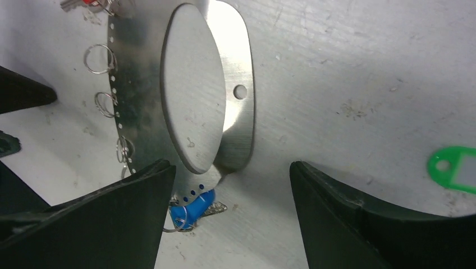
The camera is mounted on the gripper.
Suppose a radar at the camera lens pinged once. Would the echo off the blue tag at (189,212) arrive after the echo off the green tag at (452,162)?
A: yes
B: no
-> A
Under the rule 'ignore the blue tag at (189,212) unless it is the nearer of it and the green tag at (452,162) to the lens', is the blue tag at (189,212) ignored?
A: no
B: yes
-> B
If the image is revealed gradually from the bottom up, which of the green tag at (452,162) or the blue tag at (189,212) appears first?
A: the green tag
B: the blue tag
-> B
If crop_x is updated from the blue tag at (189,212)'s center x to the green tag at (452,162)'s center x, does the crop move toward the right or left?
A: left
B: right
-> B
